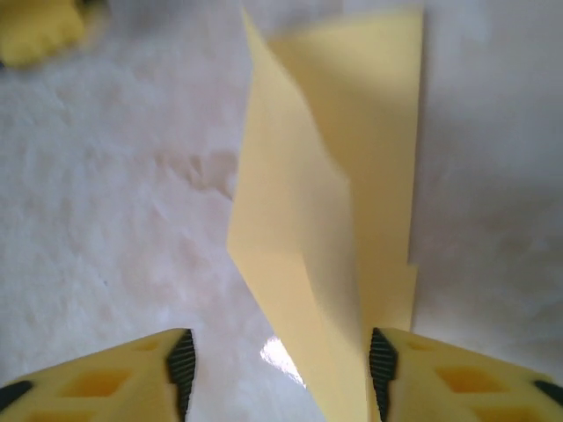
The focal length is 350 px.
### Does the yellow paper seen at column 343, row 176 appear on the right-hand side relative to the gripper?
Options: Yes | No
Yes

### In the tool frame, what's the up-or-down component of the offset to the yellow paper seen at column 343, row 176 from the tool axis in metres?
Up by 0.020 m.

### How far to go forward till I'm level with the yellow paper seen at column 343, row 176?
Options: 0.017 m | 0.028 m | 0.048 m | 0.080 m
0.080 m

